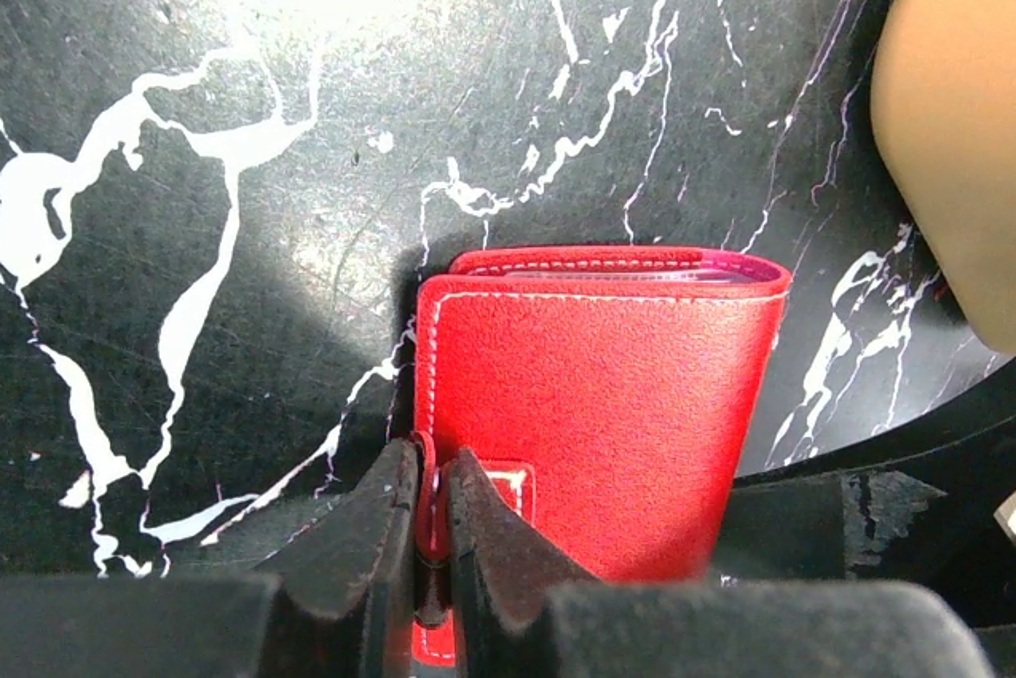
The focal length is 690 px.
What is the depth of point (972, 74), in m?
0.143
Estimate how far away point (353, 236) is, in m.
0.127
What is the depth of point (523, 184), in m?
0.139
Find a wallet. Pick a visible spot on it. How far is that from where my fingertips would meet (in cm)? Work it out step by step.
Where the fingertips would meet: at (429, 460), depth ≈ 14.9 cm
Wallet: at (595, 346), depth ≈ 13.6 cm
Ahead = object depth - fingertip depth = 13.6 - 14.9 = -1.3 cm
Right of the fingertips ≈ 3.3 cm
Down from the fingertips ≈ -2.4 cm
Distance = √(ahead² + right² + down²) = √((-1.3)² + 3.3² + (-2.4)²) = 4.3 cm
